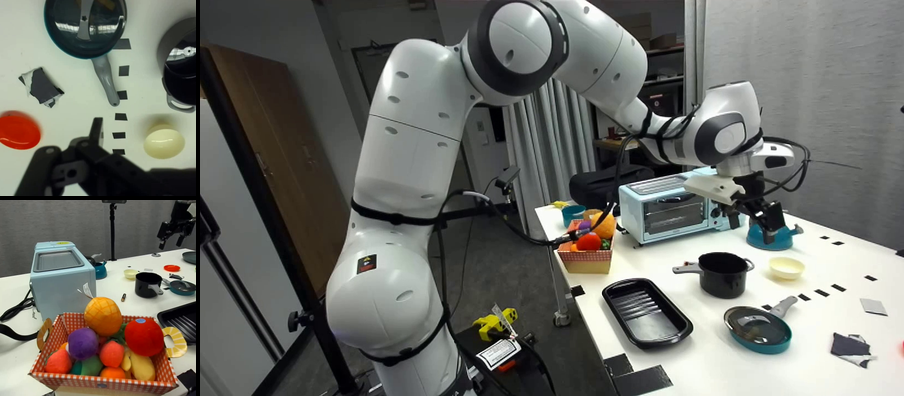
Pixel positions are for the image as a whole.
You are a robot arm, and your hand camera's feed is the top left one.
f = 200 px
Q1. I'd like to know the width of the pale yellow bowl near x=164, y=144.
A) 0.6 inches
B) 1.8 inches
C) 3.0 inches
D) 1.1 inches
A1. C

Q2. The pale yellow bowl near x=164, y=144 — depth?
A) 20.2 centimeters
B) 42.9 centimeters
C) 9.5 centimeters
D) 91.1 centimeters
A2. B

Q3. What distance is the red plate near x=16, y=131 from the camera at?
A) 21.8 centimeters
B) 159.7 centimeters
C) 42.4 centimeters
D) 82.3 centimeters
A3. C

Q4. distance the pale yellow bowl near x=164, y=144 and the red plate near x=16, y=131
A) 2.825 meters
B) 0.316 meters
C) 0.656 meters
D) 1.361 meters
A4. B

